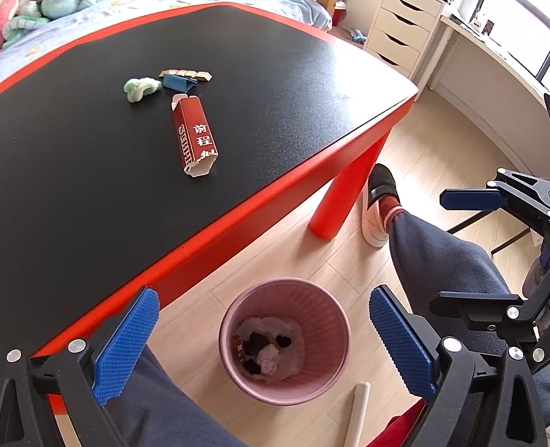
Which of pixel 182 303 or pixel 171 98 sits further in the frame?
pixel 182 303

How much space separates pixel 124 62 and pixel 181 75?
110 millimetres

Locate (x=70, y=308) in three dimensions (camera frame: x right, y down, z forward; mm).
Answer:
(-117, 50, 112)

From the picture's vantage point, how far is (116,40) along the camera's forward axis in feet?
0.960

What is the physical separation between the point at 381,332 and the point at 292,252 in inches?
23.47

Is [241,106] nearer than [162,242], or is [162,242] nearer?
[162,242]

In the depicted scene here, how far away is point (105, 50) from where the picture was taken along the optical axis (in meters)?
0.270

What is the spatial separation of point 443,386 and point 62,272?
191 millimetres

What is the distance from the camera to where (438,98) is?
150.0 centimetres

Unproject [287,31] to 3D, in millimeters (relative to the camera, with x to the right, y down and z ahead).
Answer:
(25, -333, 367)

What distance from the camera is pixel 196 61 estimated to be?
264 mm

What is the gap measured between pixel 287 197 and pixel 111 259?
13.0 centimetres

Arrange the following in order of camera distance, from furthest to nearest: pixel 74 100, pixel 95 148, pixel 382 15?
pixel 382 15 > pixel 74 100 > pixel 95 148

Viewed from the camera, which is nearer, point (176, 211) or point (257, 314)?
point (176, 211)

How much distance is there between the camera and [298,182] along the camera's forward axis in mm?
192

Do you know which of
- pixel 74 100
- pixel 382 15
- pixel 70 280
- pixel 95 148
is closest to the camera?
pixel 70 280

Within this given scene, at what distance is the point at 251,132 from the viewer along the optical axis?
0.206 metres

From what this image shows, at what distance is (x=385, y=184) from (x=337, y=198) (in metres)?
0.258

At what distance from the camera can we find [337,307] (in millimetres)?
410

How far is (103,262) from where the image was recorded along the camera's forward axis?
131mm

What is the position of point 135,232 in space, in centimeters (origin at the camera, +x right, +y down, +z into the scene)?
(-8.5, 0.6, 14.5)

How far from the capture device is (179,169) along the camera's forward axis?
6.88 inches

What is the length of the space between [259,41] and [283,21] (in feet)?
0.499
